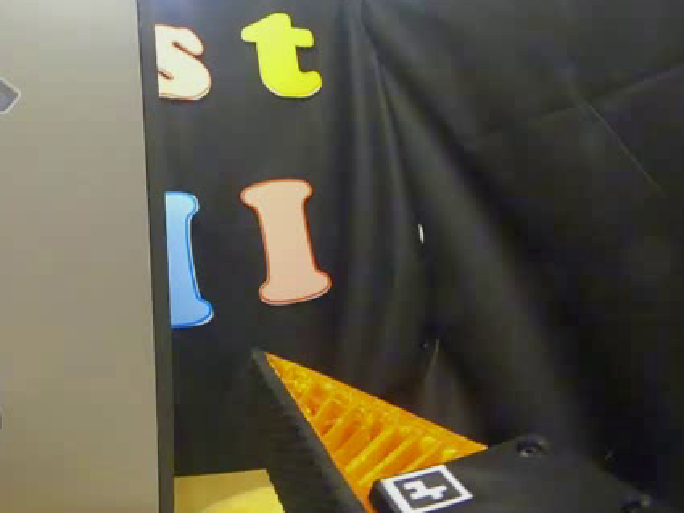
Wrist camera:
Prompt: How far off is the surface at (485, 254) from the surface at (317, 304)?
Response: approx 37.9 cm

Prompt: Guess how far the surface at (219, 118) is from the lens.
Response: Its depth is about 103.8 cm.

Prompt: Am I right that the surface at (314, 211) is closer to the camera than the surface at (107, 243), or not? (Y/N)
Response: N

Prompt: Depth order question: does the surface at (485, 254) come after the surface at (127, 190) going away from the camera? (Y/N)
Response: Y

Prompt: From this vantage point, how far off is the surface at (335, 26)?
Response: It's 122.7 cm away.

